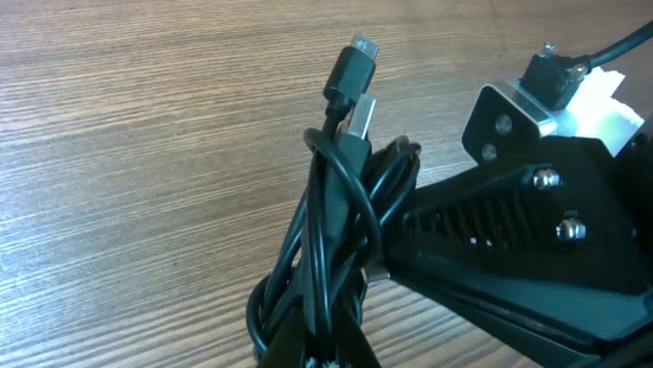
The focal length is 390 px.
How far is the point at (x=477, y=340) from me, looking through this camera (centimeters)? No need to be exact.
31 centimeters
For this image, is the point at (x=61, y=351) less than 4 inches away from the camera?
nope
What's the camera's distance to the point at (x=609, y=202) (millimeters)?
110 millimeters
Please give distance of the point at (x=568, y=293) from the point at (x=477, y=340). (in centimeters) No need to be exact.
24 centimeters
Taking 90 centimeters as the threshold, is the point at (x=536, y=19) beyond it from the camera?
nope
